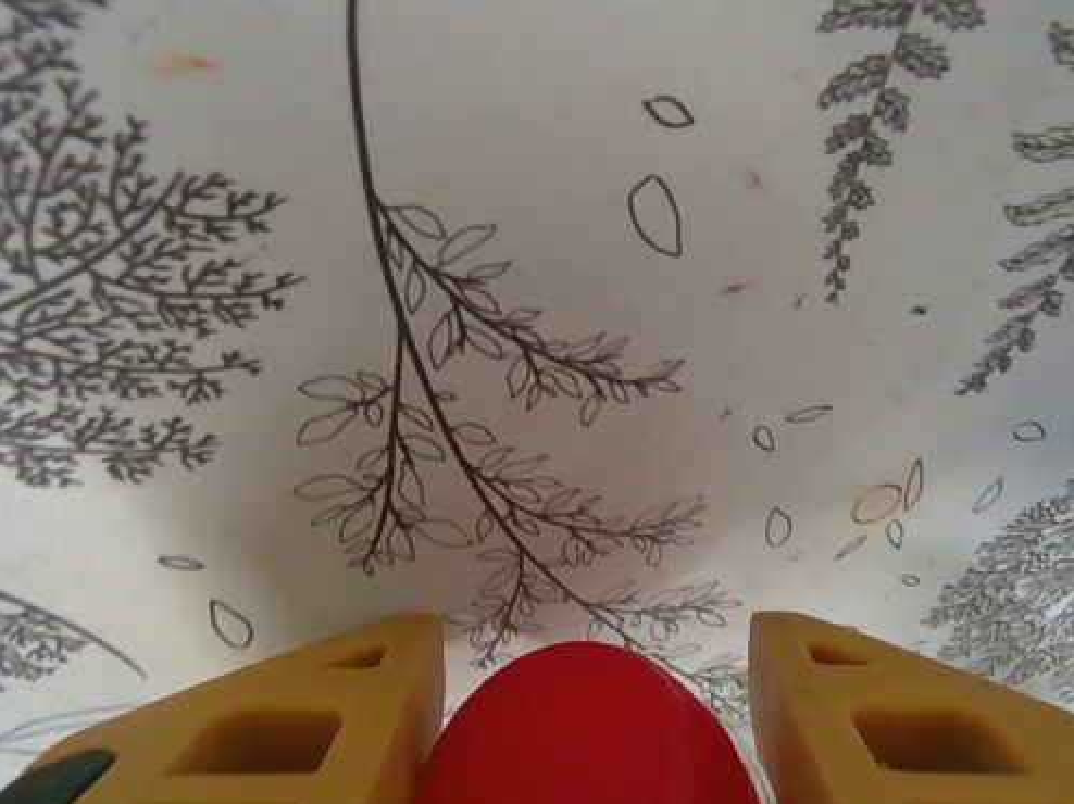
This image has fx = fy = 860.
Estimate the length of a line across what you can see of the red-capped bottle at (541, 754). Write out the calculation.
Real size: about 2.9 cm
Edges: (433, 754), (738, 754)
Apparent size = 738 - 433 = 305 px
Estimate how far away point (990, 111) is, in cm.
7.4
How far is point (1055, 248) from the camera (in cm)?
8.8
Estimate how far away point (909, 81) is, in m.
0.069
